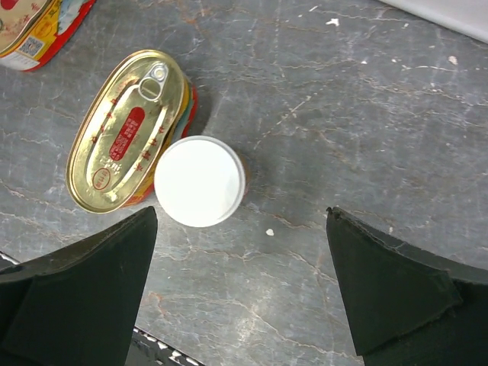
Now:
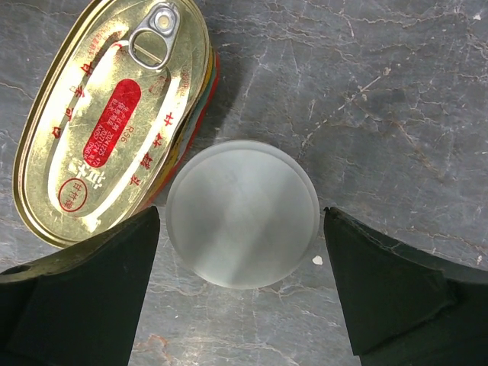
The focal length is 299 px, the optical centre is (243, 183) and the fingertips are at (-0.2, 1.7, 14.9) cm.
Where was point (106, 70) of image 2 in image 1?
[125, 102]
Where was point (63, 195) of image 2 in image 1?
[95, 179]
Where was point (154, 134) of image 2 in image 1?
[152, 139]
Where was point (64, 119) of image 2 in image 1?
[99, 131]
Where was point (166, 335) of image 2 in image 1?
[161, 292]
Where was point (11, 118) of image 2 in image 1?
[65, 137]
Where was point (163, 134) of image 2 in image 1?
[157, 139]
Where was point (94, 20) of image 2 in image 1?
[119, 74]
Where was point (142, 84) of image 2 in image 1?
[146, 109]
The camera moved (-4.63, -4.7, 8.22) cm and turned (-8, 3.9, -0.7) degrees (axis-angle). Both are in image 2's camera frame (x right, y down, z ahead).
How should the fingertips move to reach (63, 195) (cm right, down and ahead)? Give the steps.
Same point in image 1: (95, 179)
Lens distortion: small
Corrected for the turn = (95, 179) rotated by (8, -3.9, 0.7) degrees = (67, 134)
Parallax in y = 134 - 195 = -61 px
Pixels from centre = 134 - 183 = -49 px
Depth = (focal length * move down - pixels from centre * move ahead) / parallax = (299 * (-4.7) - (-49) * 8.22) / (-61) = (-1405.3 - (-402.78)) / (-61) = -1002.52 / (-61) = 16.4 cm
Right of the camera = (x - centre x) * depth / focal length = (63 - 243) * 16.4 / 299 = -9.9 cm
Down from the camera = (y - centre y) * depth / focal length = (195 - 183) * 16.4 / 299 = 0.7 cm
From the fingertips = (right, down, depth) - fingertips = (-9.9, 0.7, 16.4) - (-0.2, 1.7, 14.9) = (-9.7, -1.0, 1.5) cm
Between the fingers? no
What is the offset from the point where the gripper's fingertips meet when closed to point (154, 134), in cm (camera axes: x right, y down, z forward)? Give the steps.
Same point in image 1: (152, 139)
Lens distortion: small
Corrected for the turn = (152, 139) rotated by (8, -3.9, 0.7) degrees = (127, 92)
Parallax in y = 92 - 134 = -42 px
Pixels from centre = 92 - 183 = -91 px
Depth = (focal length * move down - pixels from centre * move ahead) / parallax = (299 * (-4.7) - (-91) * 8.22) / (-42) = (-1405.3 - (-748.02)) / (-42) = -657.28 / (-42) = 15.6 cm
Right of the camera = (x - centre x) * depth / focal length = (154 - 243) * 15.6 / 299 = -4.6 cm
Down from the camera = (y - centre y) * depth / focal length = (134 - 183) * 15.6 / 299 = -2.6 cm
From the fingertips = (right, down, depth) - fingertips = (-4.6, -2.6, 15.6) - (-0.2, 1.7, 14.9) = (-4.4, -4.3, 0.7) cm
Between the fingers? no
